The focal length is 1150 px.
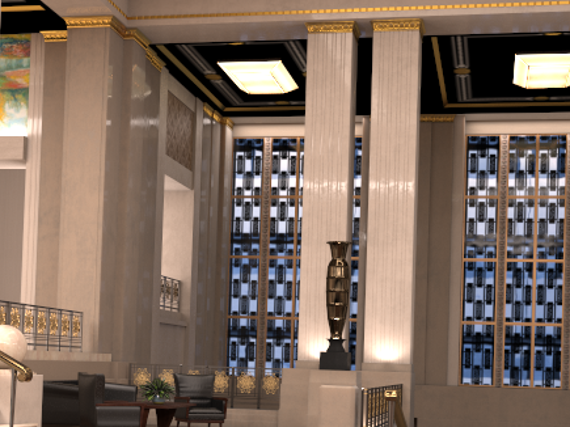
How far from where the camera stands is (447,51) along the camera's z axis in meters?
20.4

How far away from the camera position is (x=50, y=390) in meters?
14.4

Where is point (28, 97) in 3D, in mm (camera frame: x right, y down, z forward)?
(-4246, -1906, 19146)

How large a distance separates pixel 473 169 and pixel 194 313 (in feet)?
22.2

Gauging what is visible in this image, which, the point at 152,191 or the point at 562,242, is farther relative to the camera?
the point at 562,242

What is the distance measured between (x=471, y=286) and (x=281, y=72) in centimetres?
652

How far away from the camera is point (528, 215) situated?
24.7 meters

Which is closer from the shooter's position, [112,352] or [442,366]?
[112,352]

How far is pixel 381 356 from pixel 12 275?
11993 millimetres

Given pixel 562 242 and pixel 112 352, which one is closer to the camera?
pixel 112 352

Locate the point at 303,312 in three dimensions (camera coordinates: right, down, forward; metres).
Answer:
(0.28, 1.53, 17.81)

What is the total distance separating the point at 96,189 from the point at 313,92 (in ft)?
12.1

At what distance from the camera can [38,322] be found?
15.8 meters

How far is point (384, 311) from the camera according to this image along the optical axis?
17.6 metres

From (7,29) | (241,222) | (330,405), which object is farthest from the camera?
(241,222)

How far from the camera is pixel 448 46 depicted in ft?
66.0

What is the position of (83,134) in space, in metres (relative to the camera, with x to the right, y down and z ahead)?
(-3.15, -1.23, 18.08)

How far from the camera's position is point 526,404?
23.2 metres

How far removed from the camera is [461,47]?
20183 mm

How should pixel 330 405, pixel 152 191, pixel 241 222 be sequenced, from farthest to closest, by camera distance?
pixel 241 222, pixel 152 191, pixel 330 405

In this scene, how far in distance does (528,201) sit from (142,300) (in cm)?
925

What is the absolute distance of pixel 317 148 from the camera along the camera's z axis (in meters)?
18.1

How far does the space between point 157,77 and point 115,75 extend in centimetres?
231
